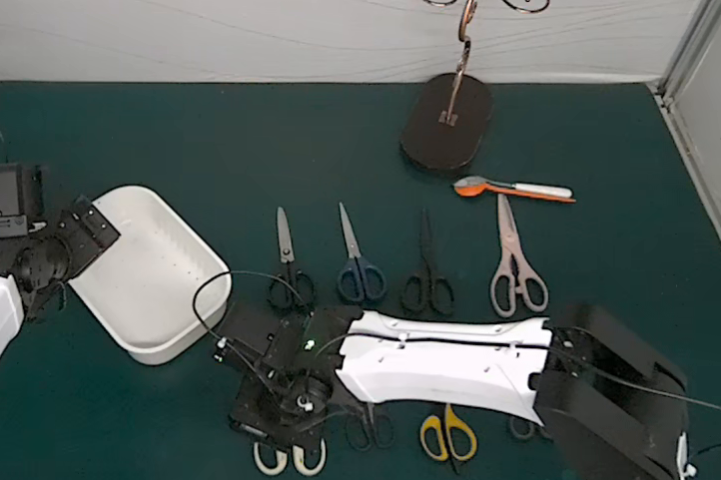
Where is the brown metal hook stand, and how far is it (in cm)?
(435, 136), 117.0 cm
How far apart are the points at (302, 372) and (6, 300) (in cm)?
25.1
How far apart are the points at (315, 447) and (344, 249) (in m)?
0.32
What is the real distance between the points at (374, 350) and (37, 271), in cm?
29.8
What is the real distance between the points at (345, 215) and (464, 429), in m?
0.34
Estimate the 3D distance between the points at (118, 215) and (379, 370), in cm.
54.7
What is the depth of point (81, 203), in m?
0.82
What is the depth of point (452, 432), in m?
0.87
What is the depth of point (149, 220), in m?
1.05
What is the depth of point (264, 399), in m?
0.76
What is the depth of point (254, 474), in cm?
83.1
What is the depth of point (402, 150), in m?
1.14
